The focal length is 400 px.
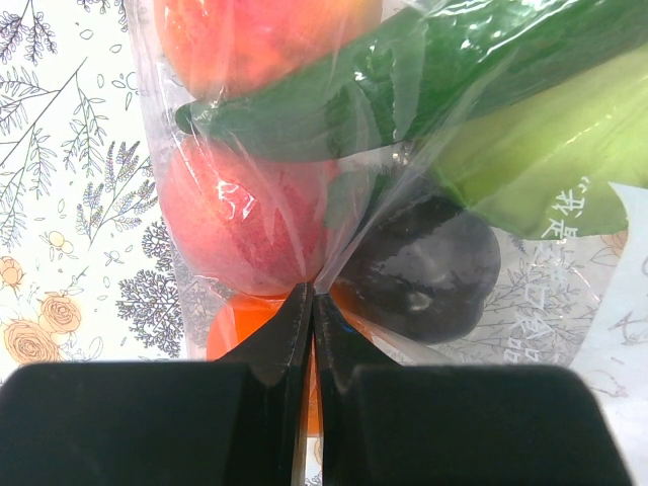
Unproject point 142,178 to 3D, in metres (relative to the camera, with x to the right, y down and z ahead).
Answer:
(-0.092, -0.036, 0.209)

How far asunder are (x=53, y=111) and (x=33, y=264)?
0.096 metres

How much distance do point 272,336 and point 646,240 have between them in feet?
0.626

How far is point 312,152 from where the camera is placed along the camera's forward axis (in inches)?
6.20

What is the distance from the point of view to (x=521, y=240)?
0.191 meters

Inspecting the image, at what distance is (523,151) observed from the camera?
0.170 metres

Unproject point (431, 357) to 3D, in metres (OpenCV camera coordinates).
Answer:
(0.063, 0.060, 0.214)

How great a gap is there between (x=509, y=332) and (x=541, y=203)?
0.244ft

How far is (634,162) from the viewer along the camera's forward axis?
16.9 centimetres

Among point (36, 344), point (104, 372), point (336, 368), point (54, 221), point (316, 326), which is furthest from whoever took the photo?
point (36, 344)

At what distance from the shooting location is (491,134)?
0.551ft

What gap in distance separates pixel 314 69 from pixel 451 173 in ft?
0.238

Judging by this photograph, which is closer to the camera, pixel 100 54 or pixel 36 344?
pixel 100 54

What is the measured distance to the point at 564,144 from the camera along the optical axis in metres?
0.170

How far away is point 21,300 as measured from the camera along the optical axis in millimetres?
251

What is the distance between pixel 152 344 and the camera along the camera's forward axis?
0.249 meters

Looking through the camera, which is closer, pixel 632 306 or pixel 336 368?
pixel 336 368

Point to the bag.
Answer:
[404,151]
